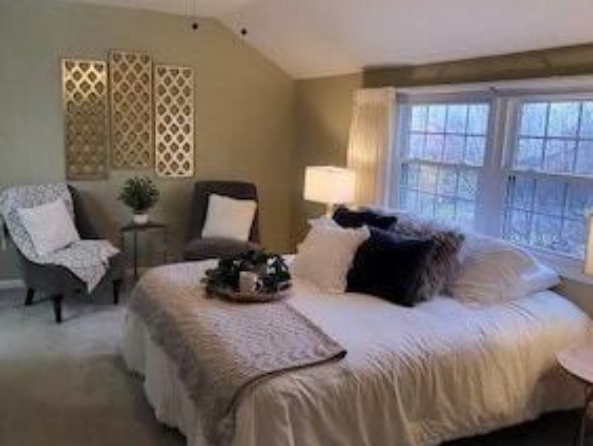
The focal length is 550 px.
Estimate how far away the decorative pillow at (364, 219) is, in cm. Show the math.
Edge pixels: (331, 215), (397, 220)
True span ≈ 43.6 cm
Span in the image = √((397 - 331)² + (220 - 215)²) = 66 px
Depth = focal length · true span / span in the image = 550 · 43.6 / 66 = 363.3 cm
